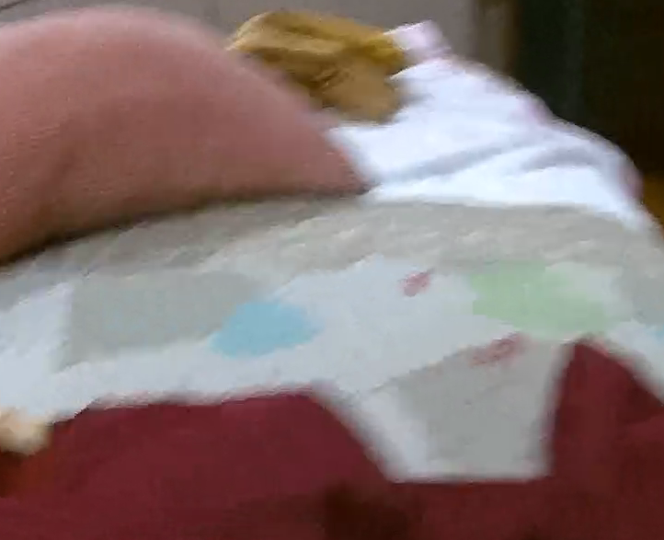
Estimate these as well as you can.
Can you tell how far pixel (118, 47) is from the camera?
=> 41.0 centimeters
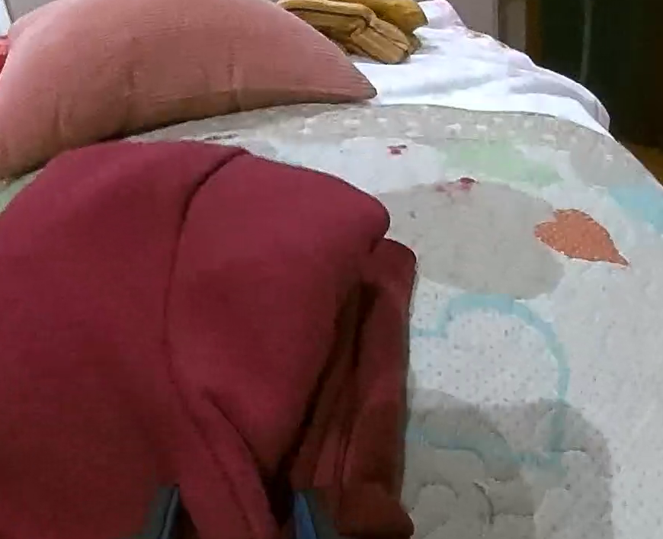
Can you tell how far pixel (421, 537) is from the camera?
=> 13.1 centimeters
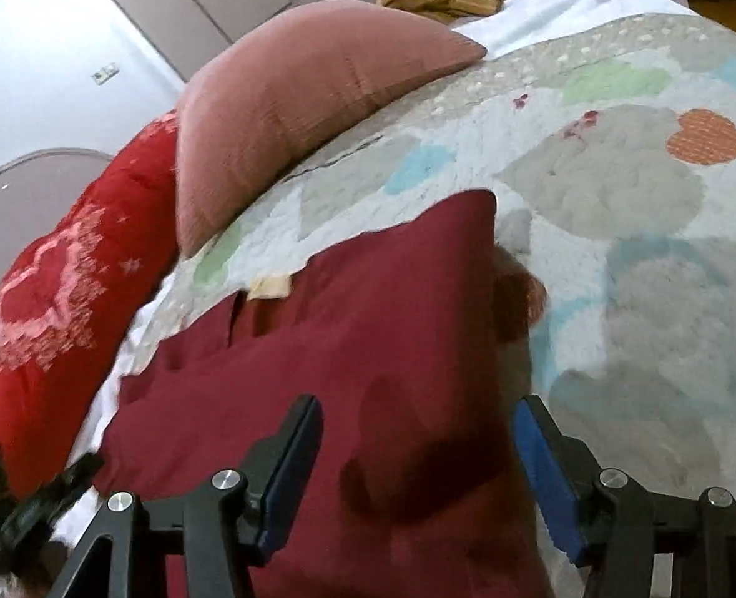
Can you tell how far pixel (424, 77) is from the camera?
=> 37.1 centimeters
